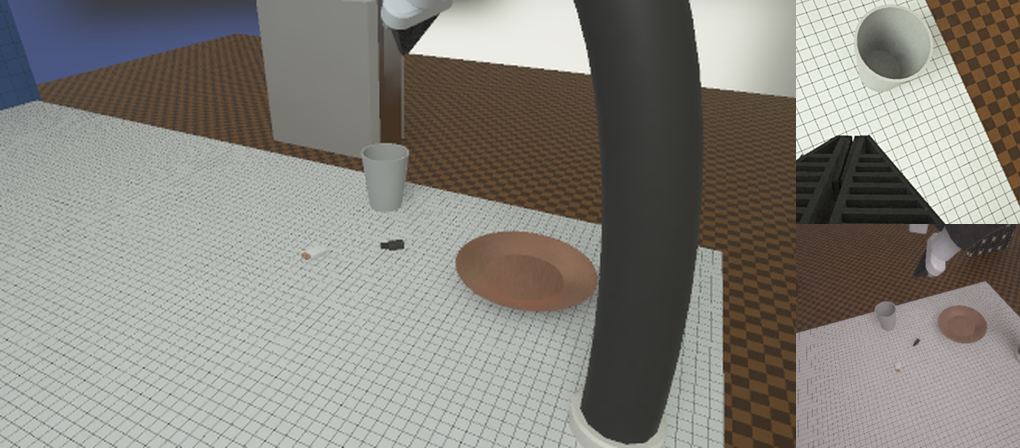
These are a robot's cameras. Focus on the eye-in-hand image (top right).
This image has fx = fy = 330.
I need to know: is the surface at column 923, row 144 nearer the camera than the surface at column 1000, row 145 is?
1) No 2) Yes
2)

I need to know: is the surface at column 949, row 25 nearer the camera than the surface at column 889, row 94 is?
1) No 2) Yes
1)

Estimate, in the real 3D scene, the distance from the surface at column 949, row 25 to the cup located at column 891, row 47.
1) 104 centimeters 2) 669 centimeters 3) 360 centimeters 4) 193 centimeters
1)

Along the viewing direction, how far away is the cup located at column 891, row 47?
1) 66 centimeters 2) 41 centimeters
2)

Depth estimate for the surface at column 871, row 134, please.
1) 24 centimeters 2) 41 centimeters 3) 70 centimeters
2)

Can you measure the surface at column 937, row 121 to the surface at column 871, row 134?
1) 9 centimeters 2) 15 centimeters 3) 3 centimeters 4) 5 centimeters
1)

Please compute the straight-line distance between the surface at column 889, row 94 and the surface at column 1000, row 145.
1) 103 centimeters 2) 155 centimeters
1)

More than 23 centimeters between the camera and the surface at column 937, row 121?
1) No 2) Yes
2)

